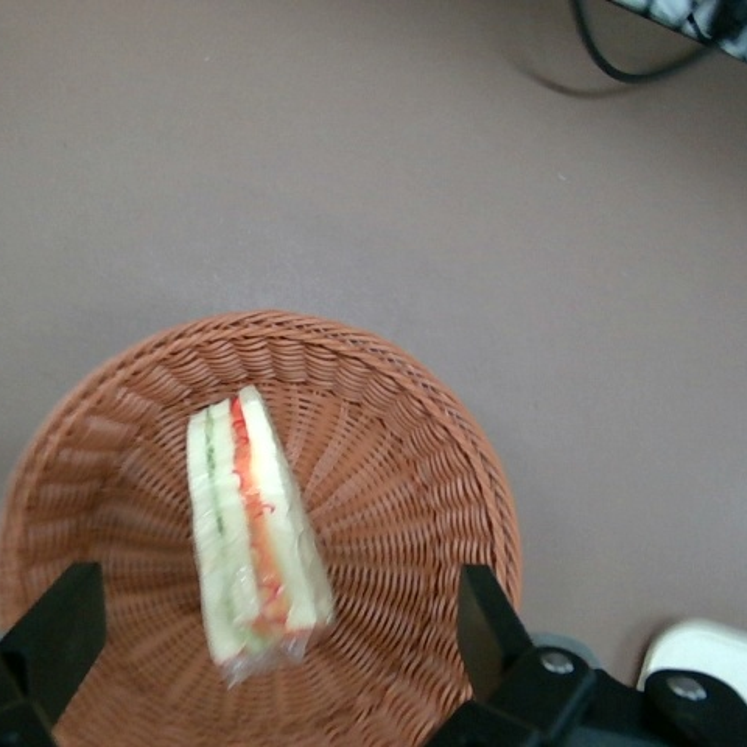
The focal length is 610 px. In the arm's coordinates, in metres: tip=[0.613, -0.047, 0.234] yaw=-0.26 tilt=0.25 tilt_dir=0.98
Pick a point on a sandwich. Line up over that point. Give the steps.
Sandwich: at (252, 531)
Spot straight below the gripper: (283, 506)
Offset right in the image ~ -0.015 m
Offset up in the image ~ -0.010 m
Image right, in the arm's axes = (cos(yaw), sin(yaw)) = (cos(-0.26), sin(-0.26)) = (0.966, -0.257)
Image up, in the arm's axes = (-sin(yaw), cos(yaw)) = (0.257, 0.966)
Move = offset right * image right + offset up * image up = -0.015 * (0.966, -0.257) + (-0.010) * (0.257, 0.966) = (-0.017, -0.006) m
Goal = tip + move = (0.613, -0.047) + (-0.017, -0.006) = (0.596, -0.053) m
Distance to move = sqrt((-0.017)**2 + (-0.006)**2) = 0.018 m
Lined up before the move (within 0.02 m)? 0.018 < 0.02, so yes
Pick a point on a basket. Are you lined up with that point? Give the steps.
Basket: at (420, 452)
Spot straight below the gripper: (283, 506)
Offset right in the image ~ 0.086 m
Offset up in the image ~ 0.022 m
Image right, in the arm's axes = (cos(yaw), sin(yaw)) = (cos(-0.26), sin(-0.26)) = (0.966, -0.257)
Image up, in the arm's axes = (-sin(yaw), cos(yaw)) = (0.257, 0.966)
Move = offset right * image right + offset up * image up = 0.086 * (0.966, -0.257) + 0.022 * (0.257, 0.966) = (0.089, -0.001) m
Goal = tip + move = (0.613, -0.047) + (0.089, -0.001) = (0.702, -0.048) m
Distance to move = sqrt(0.089**2 + (-0.001)**2) = 0.089 m
Lined up (within 0.02 m)? 0.089 >= 0.02, so no
